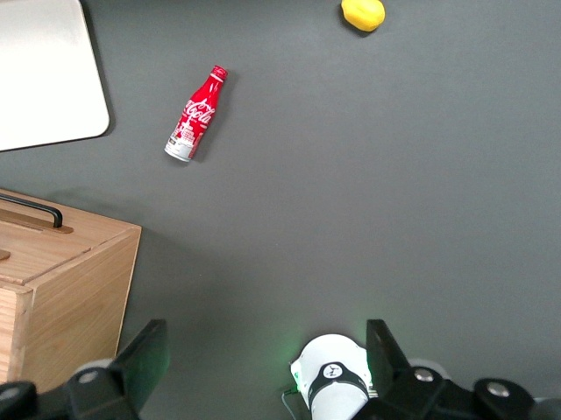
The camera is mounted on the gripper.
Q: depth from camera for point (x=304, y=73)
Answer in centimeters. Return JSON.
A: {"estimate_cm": 66.1}
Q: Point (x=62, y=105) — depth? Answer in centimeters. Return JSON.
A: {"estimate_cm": 66.4}
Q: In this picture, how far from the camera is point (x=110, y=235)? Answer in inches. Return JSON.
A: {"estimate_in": 24.5}
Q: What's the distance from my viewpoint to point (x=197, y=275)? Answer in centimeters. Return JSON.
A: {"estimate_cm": 73.3}
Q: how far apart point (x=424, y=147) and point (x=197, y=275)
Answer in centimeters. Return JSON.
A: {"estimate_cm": 54.9}
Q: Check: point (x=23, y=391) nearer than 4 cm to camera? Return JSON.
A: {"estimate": false}
